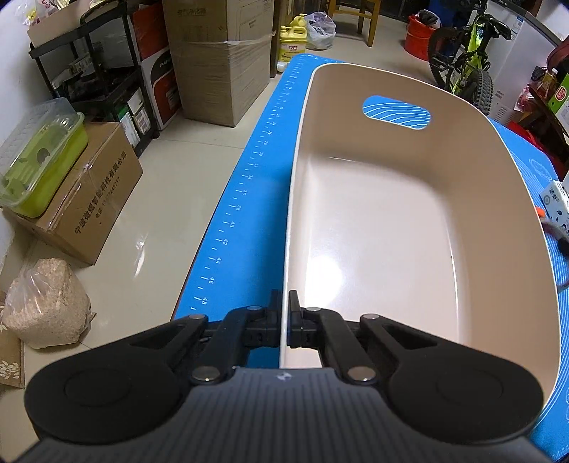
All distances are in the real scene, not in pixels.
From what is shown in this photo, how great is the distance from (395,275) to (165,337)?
8.59 inches

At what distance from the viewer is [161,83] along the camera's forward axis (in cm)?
80.9

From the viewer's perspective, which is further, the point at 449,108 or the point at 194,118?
the point at 194,118

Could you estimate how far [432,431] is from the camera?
0.035 m

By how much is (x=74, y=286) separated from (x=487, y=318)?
0.864 meters

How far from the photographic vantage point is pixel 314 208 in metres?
0.268

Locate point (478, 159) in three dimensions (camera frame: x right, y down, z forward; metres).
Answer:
(0.210, -0.080, 0.223)

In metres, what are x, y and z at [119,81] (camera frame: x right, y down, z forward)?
(-0.551, -0.502, 0.647)

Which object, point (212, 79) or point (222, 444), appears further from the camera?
point (212, 79)

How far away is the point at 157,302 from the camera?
25.41 inches

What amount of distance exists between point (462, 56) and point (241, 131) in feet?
3.123

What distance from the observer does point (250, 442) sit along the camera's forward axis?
37mm

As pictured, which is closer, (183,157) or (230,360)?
(230,360)

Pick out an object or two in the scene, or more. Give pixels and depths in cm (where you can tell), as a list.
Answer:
- beige plastic bin (373, 228): 26.3 cm
- printed pack (557, 205)
- blue mat (249, 199): 27.2 cm

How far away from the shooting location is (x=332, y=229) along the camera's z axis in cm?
25.9

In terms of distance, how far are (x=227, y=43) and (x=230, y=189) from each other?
2.207ft

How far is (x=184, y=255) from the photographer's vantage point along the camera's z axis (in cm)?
71.8

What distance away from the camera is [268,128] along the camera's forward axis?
32.7cm
